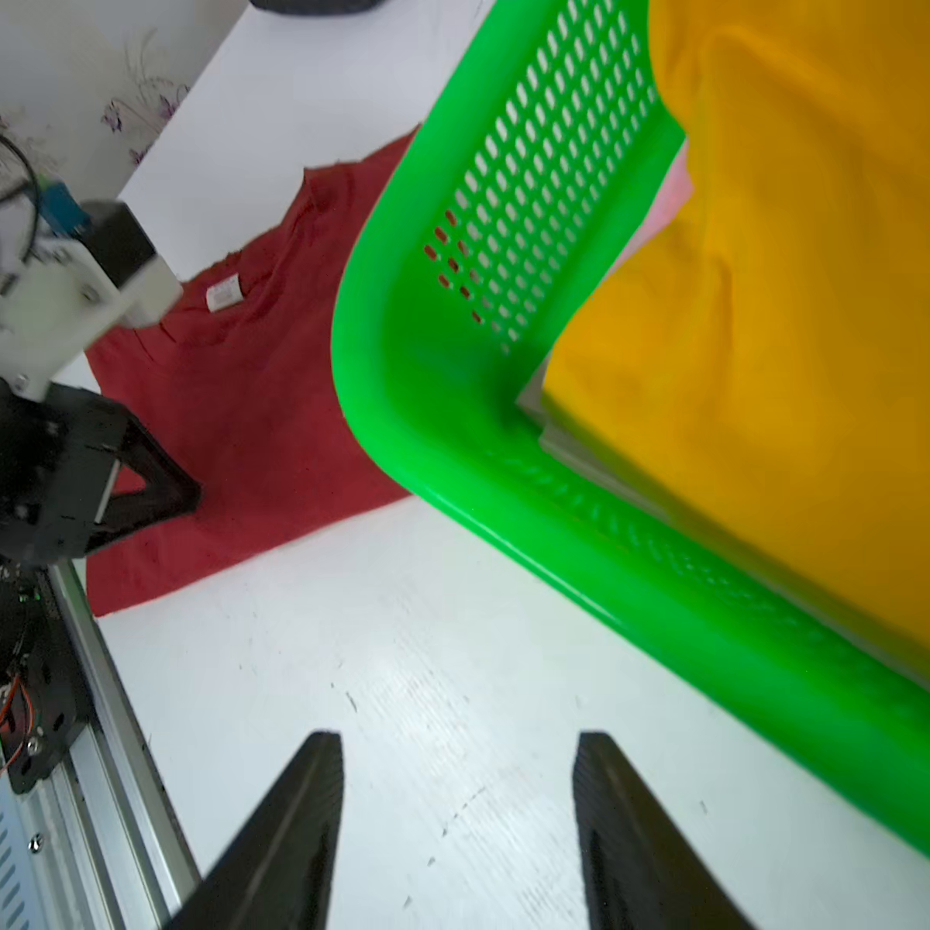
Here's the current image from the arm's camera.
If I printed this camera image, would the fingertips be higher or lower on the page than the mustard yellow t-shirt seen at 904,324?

The fingertips are lower in the camera image.

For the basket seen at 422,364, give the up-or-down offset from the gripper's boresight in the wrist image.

In the gripper frame, the vertical correction needed to align with the basket seen at 422,364 is 31mm up.

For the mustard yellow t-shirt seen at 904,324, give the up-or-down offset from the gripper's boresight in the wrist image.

In the gripper frame, the vertical correction needed to align with the mustard yellow t-shirt seen at 904,324 is 57mm up.

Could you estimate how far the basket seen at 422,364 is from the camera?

From where the picture was taken, the basket seen at 422,364 is about 195mm away.

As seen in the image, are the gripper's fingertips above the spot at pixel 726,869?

Yes.

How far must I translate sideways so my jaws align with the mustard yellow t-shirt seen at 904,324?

The horizontal offset in the image from the tool tip to the mustard yellow t-shirt seen at 904,324 is 121mm right.

